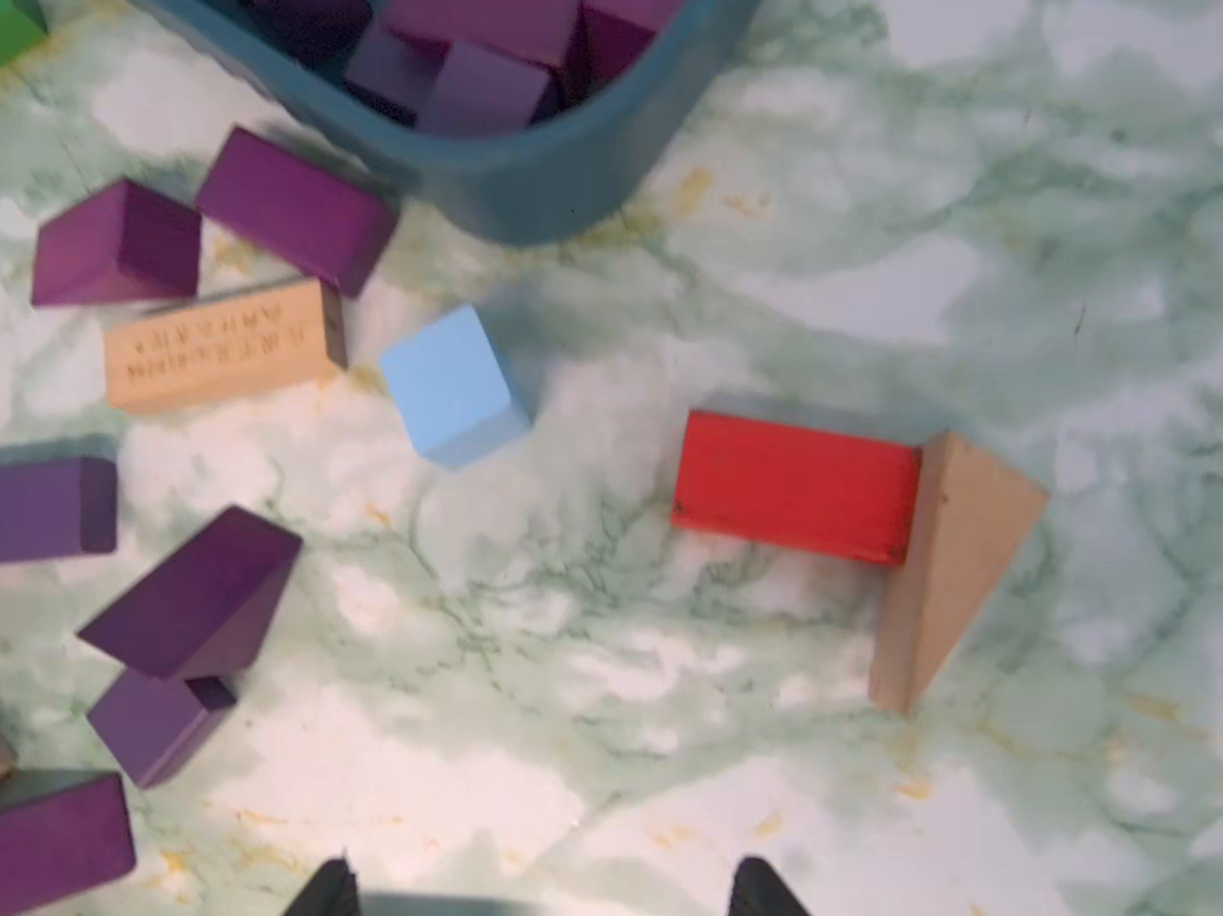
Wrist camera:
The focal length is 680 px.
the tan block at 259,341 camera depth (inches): 8
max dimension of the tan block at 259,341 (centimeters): 8
